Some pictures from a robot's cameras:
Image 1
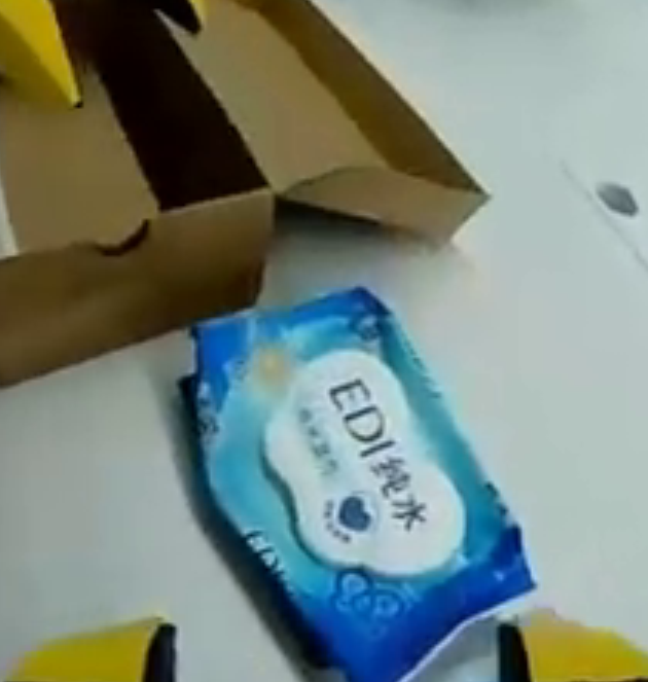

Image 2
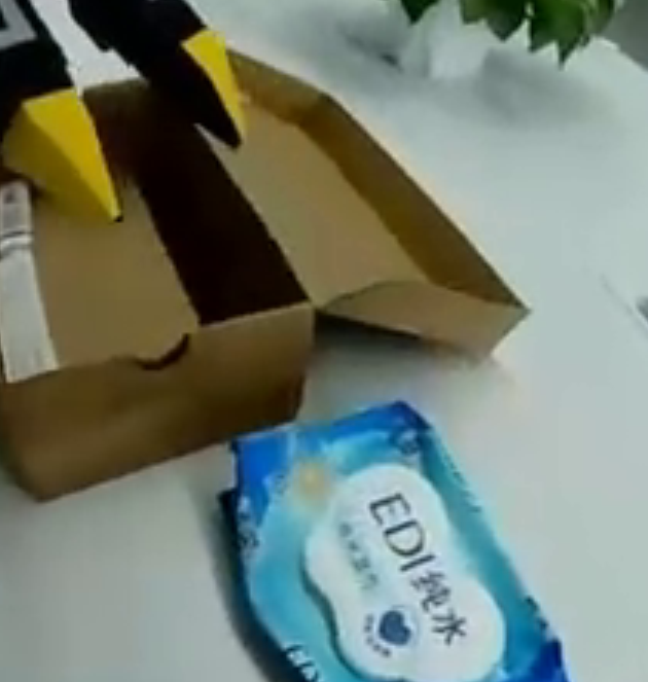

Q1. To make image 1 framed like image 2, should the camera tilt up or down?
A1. up

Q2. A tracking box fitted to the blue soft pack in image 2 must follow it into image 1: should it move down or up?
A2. up

